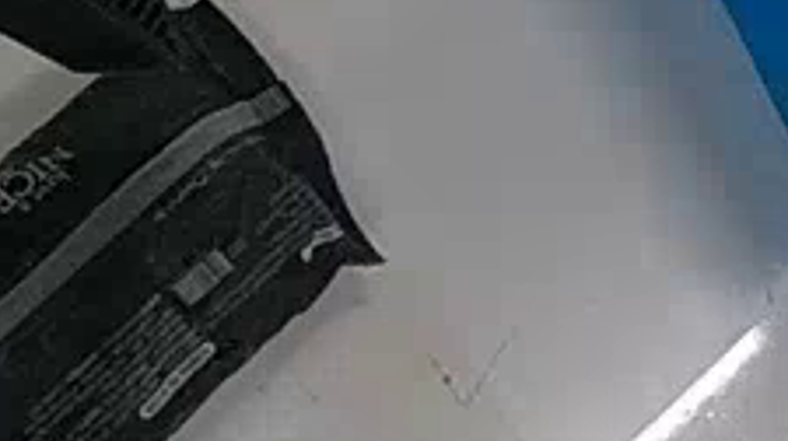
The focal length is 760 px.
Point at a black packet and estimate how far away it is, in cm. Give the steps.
Position in the image: (54, 320)
Opposite edges: (4, 161), (199, 405)
Size in the image = √((199 − 4)² + (405 − 161)²) = 312 px
Real size ≈ 7.8 cm
Distance from the camera = focal length × real size / size in the image = 760 × 7.8 / 312 = 19.0 cm
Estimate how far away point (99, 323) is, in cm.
19.3
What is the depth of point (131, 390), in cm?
19.6
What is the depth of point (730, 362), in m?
0.301
